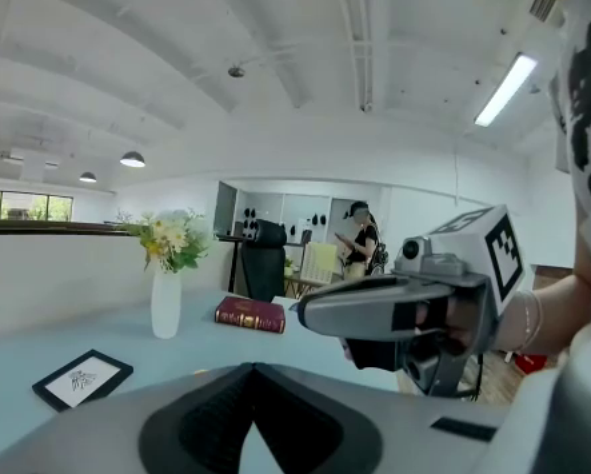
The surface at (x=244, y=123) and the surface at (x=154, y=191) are 9.2 ft apart.
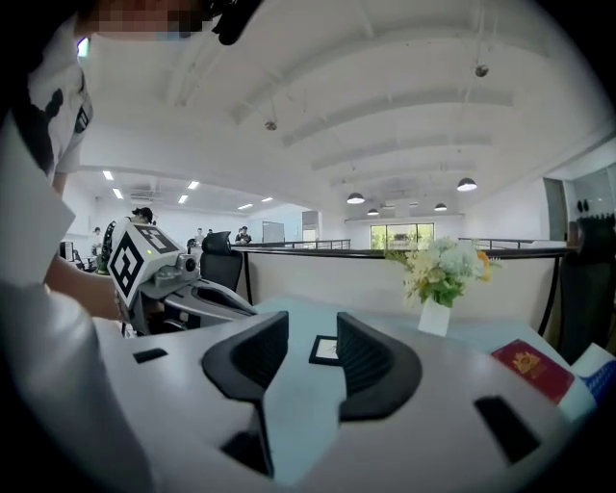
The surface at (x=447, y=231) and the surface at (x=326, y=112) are 19.1 ft apart.
